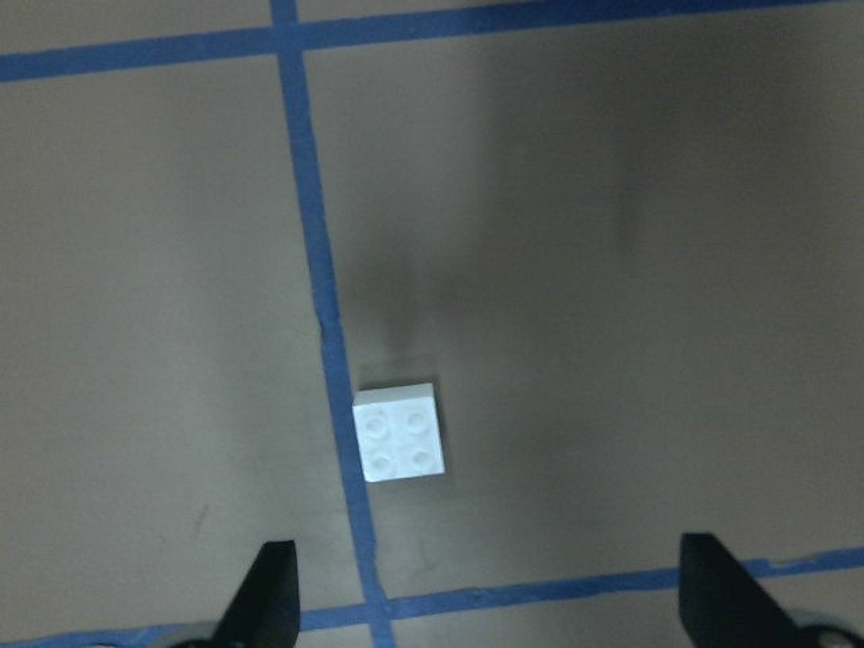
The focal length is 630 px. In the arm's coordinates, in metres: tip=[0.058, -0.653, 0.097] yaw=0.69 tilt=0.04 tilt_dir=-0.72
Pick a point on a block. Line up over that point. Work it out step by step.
Block: at (401, 434)
Where the gripper would land: (465, 425)
Error right in the image ≈ -0.025 m
Error up in the image ≈ 0.004 m
Image right, in the arm's axes = (cos(yaw), sin(yaw)) = (cos(0.69), sin(0.69)) = (0.771, 0.637)
Image up, in the arm's axes = (-sin(yaw), cos(yaw)) = (-0.637, 0.771)
Move = error right * image right + error up * image up = -0.025 * (0.771, 0.637) + 0.004 * (-0.637, 0.771) = (-0.022, -0.013) m
Target = tip + move = (0.058, -0.653) + (-0.022, -0.013) = (0.036, -0.666) m
Distance to move = sqrt((-0.022)^2 + (-0.013)^2) = 0.026 m
Lined up to begin with (within 0.02 m)? 0.026 >= 0.02, so no
